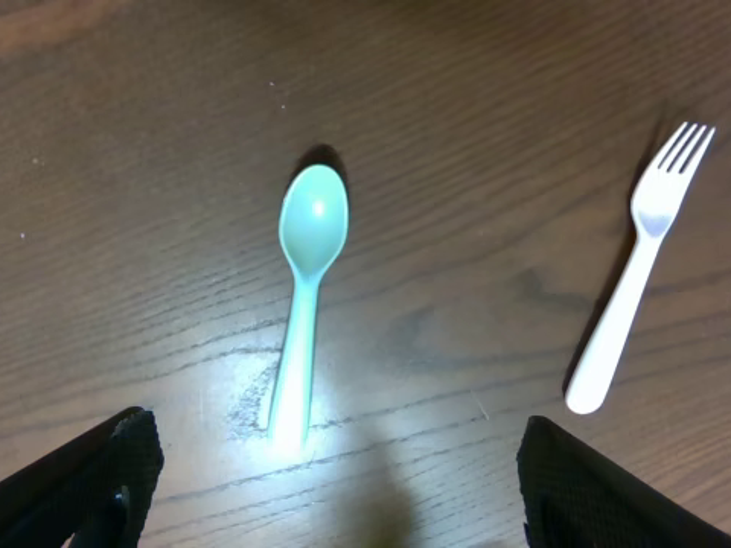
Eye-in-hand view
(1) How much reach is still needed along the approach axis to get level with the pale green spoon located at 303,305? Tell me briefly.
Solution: That'd be 14.8 centimetres.
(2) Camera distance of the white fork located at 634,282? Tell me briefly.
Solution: 25.4 centimetres.
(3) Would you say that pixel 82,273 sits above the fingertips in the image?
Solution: Yes.
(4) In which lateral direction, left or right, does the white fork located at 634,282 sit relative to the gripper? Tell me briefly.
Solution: For the white fork located at 634,282, it's right.
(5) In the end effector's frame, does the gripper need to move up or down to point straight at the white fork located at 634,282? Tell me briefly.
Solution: Shift down.
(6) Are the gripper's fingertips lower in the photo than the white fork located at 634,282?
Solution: Yes.
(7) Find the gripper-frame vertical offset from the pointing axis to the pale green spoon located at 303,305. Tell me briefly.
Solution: Shift 4.8 centimetres down.
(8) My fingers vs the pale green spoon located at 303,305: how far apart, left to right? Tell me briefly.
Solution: Roughly 1.5 centimetres left.
